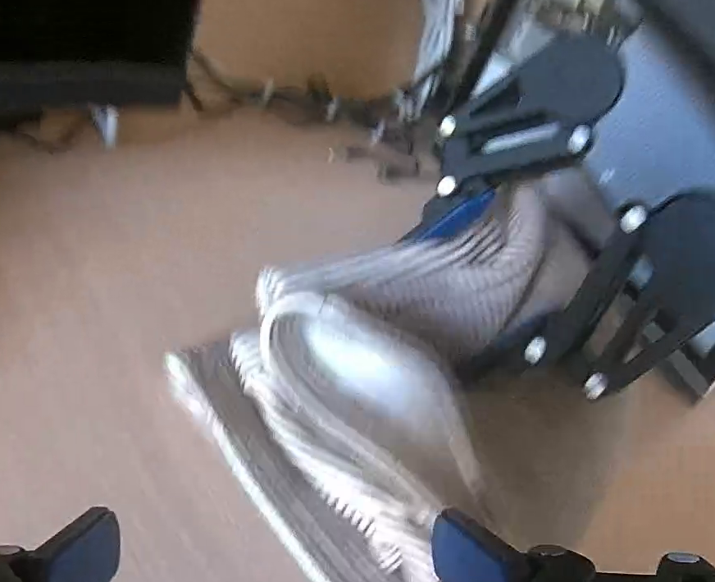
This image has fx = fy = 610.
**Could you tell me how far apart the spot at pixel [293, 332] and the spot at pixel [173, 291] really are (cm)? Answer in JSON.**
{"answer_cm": 10.1}

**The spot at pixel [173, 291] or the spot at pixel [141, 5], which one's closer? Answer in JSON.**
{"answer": "spot at pixel [141, 5]"}

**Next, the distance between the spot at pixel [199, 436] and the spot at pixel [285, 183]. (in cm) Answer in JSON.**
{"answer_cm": 24.1}

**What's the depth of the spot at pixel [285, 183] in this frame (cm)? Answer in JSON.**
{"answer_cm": 44.3}

